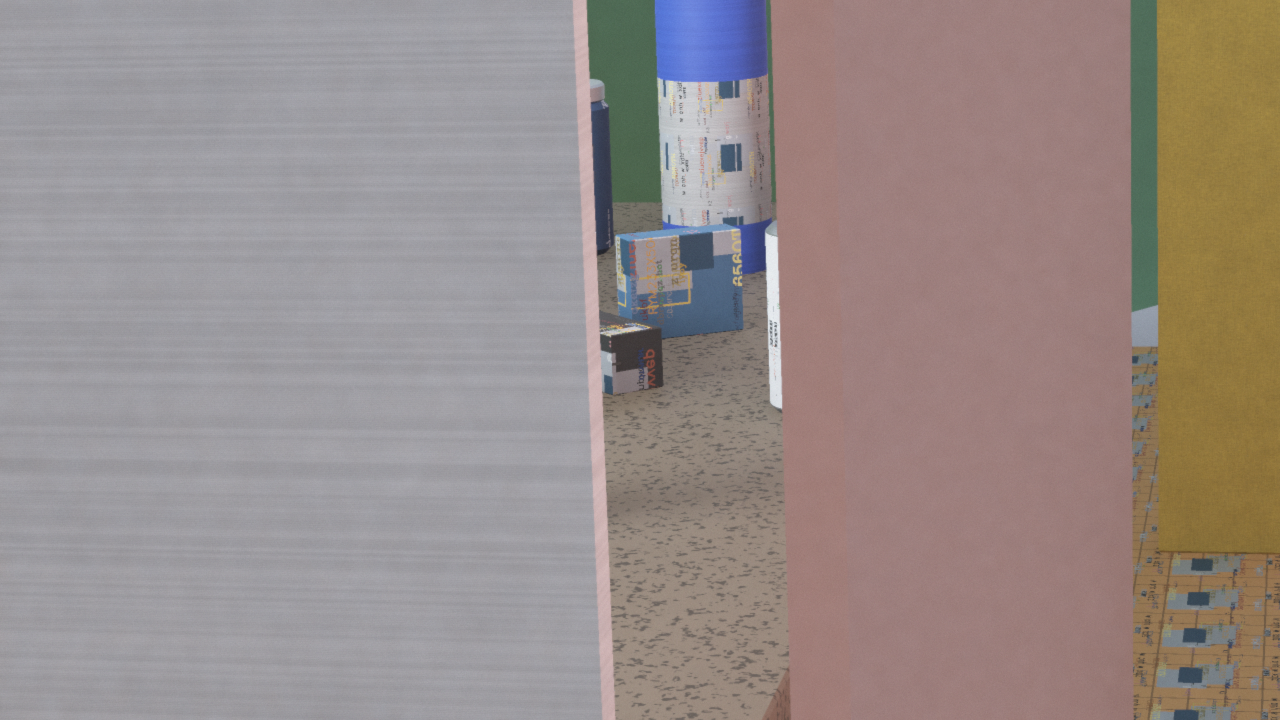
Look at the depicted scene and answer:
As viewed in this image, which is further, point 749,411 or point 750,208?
point 750,208

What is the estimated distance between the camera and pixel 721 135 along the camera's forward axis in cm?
250.8

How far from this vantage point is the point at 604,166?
8.620 ft

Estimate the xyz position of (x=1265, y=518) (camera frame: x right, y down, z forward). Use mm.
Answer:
(998, 253, 5093)

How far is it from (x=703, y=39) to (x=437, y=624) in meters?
1.464

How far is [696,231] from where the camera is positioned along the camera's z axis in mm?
2305

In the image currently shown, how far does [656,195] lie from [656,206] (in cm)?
303.2

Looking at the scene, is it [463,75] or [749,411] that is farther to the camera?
[749,411]

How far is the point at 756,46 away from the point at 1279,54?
8.508 ft

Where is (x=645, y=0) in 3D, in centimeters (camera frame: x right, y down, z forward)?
(1.0, -65.5, 581.7)

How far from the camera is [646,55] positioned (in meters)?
5.836

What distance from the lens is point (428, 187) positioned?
1.041 metres

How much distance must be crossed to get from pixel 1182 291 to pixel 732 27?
2671mm

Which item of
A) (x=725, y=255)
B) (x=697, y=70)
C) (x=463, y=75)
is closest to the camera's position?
(x=463, y=75)

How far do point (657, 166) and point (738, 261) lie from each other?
3592 millimetres

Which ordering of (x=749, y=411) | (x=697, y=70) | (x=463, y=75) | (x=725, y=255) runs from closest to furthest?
(x=463, y=75) → (x=749, y=411) → (x=725, y=255) → (x=697, y=70)

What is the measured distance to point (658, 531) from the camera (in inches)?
70.47

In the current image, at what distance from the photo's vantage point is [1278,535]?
5095 mm

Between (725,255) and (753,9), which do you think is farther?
(753,9)

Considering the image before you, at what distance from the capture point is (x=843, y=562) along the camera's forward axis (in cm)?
104.1

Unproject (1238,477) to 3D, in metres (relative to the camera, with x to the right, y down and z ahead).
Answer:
(0.954, 0.187, 5.088)

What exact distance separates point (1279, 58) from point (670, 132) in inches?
102.77

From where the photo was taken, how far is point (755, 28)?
2506mm
